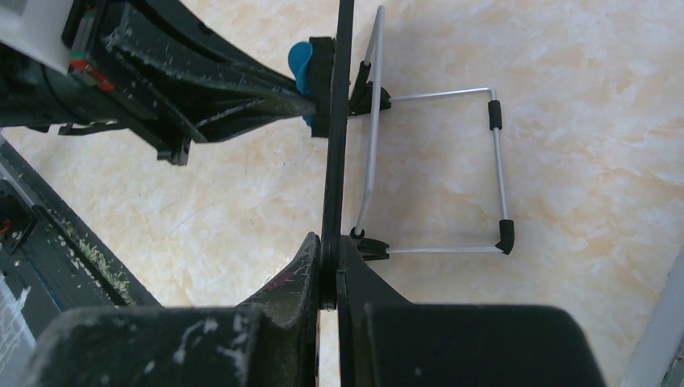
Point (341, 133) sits 13.5 cm from the camera.
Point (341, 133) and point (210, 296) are 31.8 cm apart.
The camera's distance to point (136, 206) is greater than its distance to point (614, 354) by 25.7 cm.
